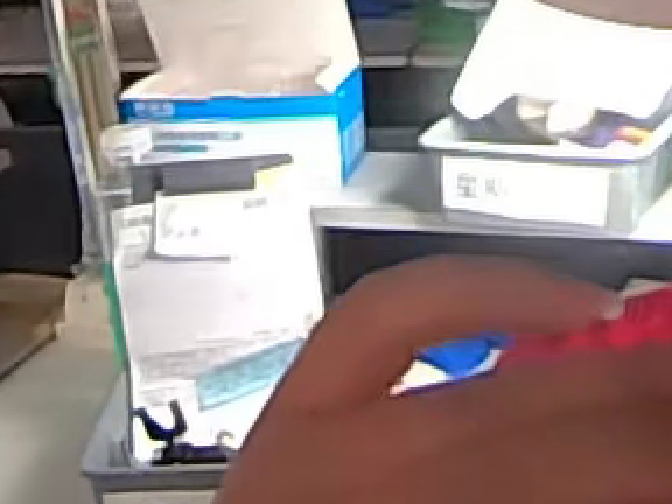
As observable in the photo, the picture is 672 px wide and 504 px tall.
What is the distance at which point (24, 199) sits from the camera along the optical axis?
1.381 meters

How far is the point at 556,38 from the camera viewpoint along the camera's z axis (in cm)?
106.3

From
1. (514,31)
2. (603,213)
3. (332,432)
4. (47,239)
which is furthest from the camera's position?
(47,239)

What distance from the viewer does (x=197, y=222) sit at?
0.976 meters

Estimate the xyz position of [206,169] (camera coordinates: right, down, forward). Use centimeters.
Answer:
(-9.7, -6.2, 98.8)

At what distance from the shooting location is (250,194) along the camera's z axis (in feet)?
3.207

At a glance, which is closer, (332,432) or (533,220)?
(332,432)

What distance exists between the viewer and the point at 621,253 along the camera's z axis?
117.4 centimetres

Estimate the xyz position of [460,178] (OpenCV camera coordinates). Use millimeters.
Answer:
(89, -53, 973)

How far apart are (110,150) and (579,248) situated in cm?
40.4

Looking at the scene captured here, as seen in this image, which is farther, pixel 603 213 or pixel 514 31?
pixel 514 31

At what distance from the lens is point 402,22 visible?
2.309 m

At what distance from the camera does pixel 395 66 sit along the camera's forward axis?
7.428ft

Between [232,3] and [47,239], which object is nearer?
[232,3]

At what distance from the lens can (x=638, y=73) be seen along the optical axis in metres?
1.039

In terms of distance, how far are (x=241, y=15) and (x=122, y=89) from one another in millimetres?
123

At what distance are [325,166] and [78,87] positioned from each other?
22.0 centimetres

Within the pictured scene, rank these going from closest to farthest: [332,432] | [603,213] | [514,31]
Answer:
[332,432] → [603,213] → [514,31]

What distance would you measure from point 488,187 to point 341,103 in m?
0.190

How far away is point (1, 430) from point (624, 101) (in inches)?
21.30

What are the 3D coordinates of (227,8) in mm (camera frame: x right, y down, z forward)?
(-94, -212, 1143)

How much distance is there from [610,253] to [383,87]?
115.5cm

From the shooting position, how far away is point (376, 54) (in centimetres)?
227.3
